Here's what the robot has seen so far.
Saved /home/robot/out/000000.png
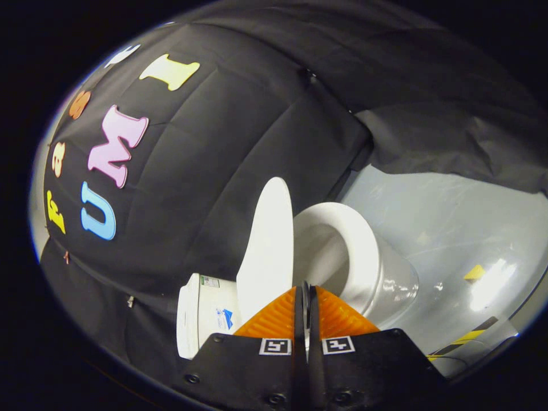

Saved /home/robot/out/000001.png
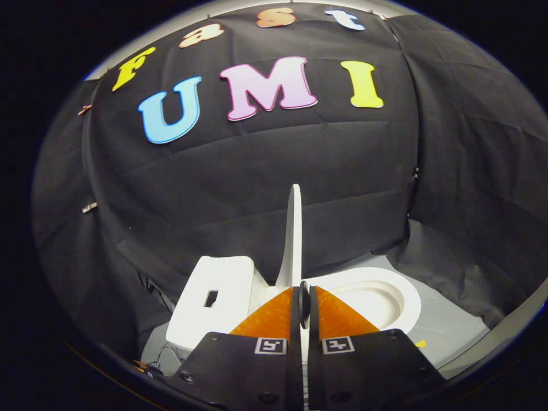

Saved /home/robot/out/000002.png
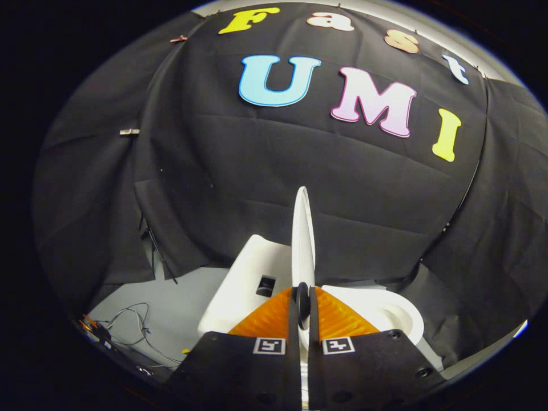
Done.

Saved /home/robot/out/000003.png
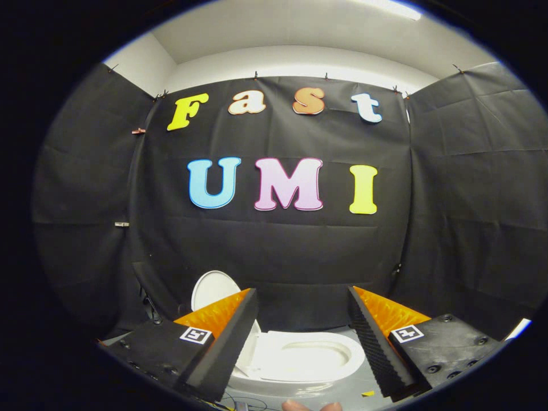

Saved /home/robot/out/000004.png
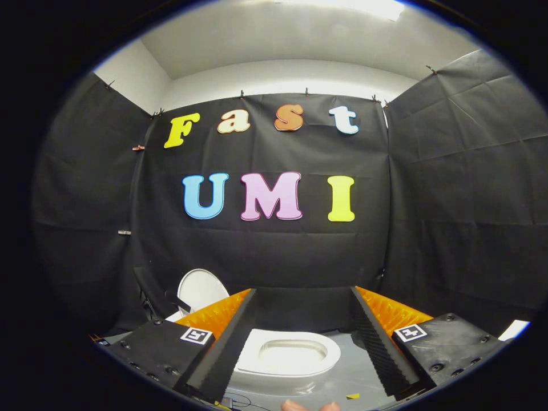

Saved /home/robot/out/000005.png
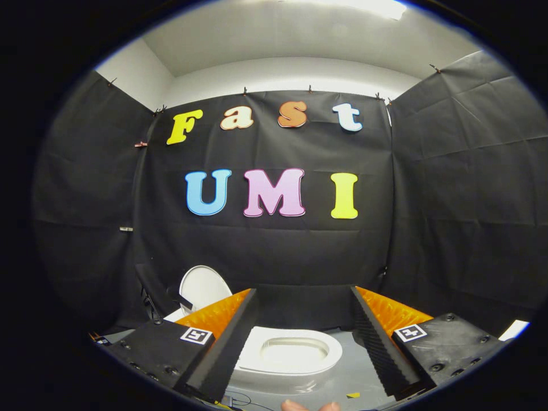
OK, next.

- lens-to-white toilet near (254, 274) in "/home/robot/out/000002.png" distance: 17.1 inches
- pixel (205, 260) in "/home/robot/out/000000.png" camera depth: 38.3 inches
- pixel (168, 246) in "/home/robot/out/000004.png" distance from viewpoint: 45.1 inches
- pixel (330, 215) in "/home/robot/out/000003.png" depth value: 37.5 inches
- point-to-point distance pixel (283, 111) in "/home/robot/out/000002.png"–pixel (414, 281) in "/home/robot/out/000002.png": 59.6 inches
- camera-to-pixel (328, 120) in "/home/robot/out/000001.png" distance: 26.6 inches
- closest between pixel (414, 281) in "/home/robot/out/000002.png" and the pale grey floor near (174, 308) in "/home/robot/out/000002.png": the pale grey floor near (174, 308) in "/home/robot/out/000002.png"
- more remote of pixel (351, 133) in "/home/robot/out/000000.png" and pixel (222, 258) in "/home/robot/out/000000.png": pixel (222, 258) in "/home/robot/out/000000.png"
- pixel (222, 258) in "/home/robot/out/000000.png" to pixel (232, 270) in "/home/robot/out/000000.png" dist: 5.4 inches
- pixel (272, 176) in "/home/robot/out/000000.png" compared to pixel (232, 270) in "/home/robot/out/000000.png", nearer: pixel (272, 176) in "/home/robot/out/000000.png"
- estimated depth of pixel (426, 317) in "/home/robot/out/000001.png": 23.5 inches
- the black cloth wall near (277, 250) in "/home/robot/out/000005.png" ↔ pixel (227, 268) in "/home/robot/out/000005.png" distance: 14.2 inches
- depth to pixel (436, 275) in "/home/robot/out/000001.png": 30.0 inches
